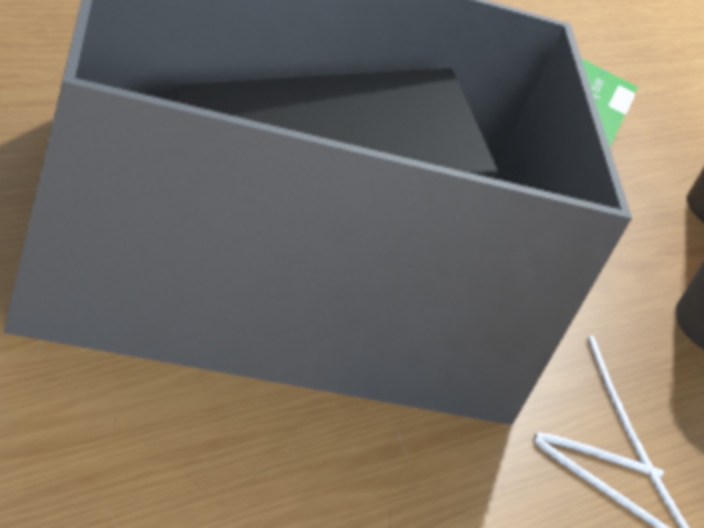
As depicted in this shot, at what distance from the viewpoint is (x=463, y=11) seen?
0.837m

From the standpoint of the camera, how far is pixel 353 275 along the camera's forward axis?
0.721 meters

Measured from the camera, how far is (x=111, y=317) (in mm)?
733

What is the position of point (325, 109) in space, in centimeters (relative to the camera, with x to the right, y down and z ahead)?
(-1.6, -9.3, 79.3)

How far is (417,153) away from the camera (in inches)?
29.80

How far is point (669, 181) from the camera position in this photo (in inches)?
42.63

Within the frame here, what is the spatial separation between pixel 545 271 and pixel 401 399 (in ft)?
0.409

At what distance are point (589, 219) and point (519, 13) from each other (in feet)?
0.642

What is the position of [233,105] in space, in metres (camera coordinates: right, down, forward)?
(-0.071, -0.095, 0.795)

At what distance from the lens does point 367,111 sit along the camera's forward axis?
0.792m

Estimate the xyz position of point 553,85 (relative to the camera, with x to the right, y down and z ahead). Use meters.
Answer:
(0.129, -0.115, 0.846)

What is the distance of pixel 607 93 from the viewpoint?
3.608 ft

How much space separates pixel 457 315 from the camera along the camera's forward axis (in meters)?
0.744

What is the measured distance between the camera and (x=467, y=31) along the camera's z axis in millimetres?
847
